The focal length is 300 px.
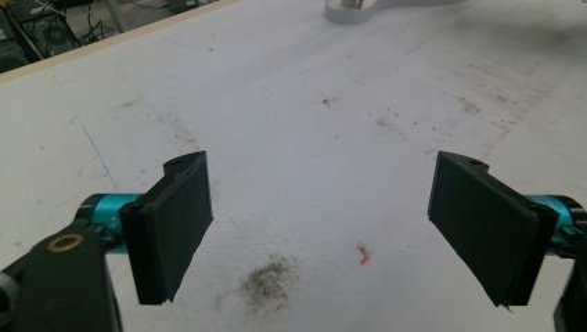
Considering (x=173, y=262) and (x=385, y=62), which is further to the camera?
(x=385, y=62)

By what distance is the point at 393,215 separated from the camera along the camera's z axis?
0.593ft

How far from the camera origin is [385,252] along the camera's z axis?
0.166m

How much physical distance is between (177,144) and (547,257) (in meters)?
0.244

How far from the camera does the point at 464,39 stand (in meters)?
0.315

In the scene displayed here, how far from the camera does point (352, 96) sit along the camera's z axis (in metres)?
0.259

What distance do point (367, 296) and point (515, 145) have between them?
0.519ft

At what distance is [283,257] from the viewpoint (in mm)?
166

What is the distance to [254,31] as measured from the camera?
1.148 ft

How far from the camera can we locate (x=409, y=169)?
0.203 m

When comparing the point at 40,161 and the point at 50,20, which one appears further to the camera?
the point at 50,20

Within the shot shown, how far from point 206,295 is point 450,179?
0.421ft

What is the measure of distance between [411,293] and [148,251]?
0.131 meters

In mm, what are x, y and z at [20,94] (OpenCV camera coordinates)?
(-264, -69, 288)

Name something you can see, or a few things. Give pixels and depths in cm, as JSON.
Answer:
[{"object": "orange crumb", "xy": [364, 253], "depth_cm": 16.6}]

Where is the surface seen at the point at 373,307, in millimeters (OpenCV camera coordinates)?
(39, 70, 147)

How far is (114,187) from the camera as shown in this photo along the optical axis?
8.08 inches

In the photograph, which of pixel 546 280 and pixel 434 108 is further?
pixel 434 108
